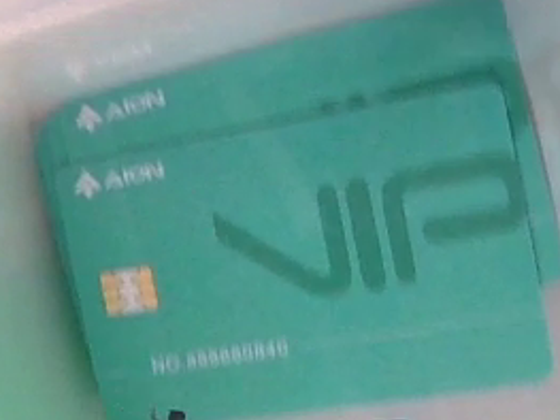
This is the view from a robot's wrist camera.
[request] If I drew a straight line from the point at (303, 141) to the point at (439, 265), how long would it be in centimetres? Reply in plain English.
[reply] The Euclidean distance from the point at (303, 141) to the point at (439, 265) measures 3.3 centimeters.
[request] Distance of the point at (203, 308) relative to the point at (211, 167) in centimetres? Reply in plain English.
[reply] The actual distance between the point at (211, 167) and the point at (203, 308) is close to 2.7 centimeters.
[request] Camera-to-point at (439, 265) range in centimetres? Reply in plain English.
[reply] In camera coordinates, the point at (439, 265) has a depth of 15.0 centimeters.
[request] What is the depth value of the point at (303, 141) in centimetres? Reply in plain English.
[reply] The camera sees the point at (303, 141) at a depth of 15.1 centimeters.
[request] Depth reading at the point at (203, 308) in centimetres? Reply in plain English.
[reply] Along the camera's viewing axis, the point at (203, 308) is 16.0 centimeters out.
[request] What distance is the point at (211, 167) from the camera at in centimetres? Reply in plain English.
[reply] Along the camera's viewing axis, the point at (211, 167) is 15.5 centimeters out.
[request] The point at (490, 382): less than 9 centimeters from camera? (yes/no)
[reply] No.
